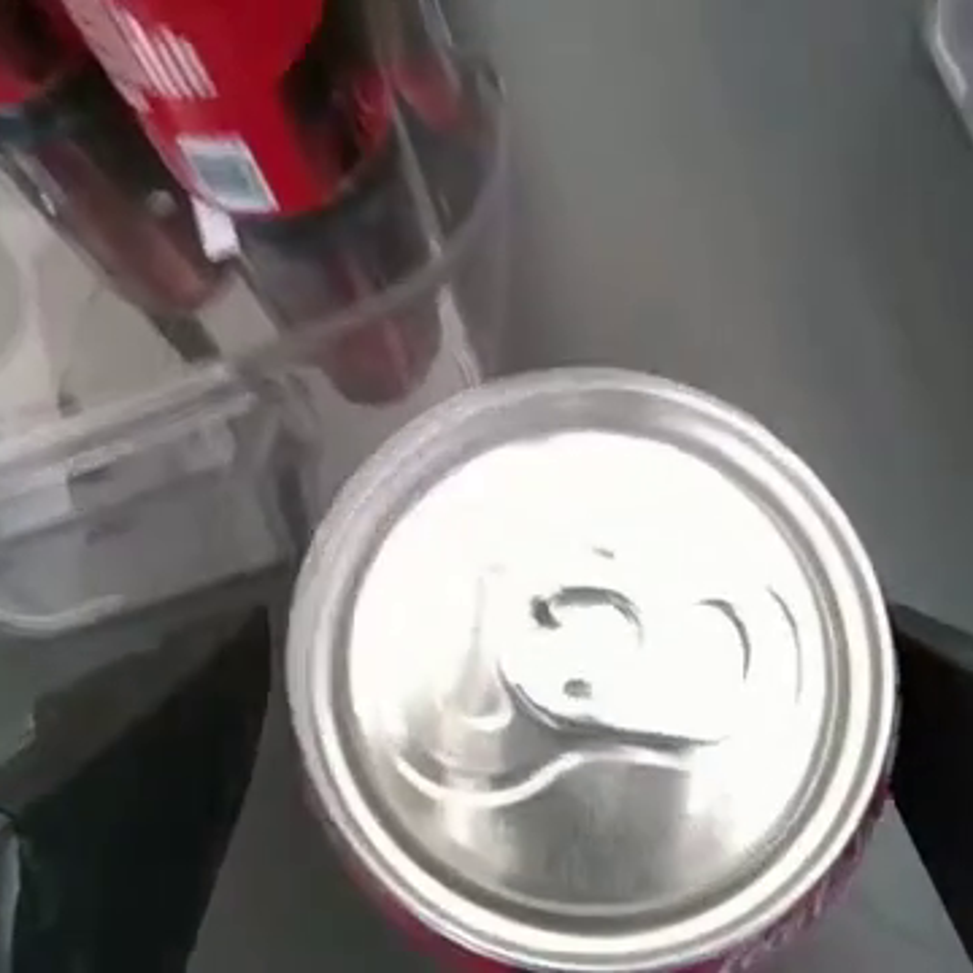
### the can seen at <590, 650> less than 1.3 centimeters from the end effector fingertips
No

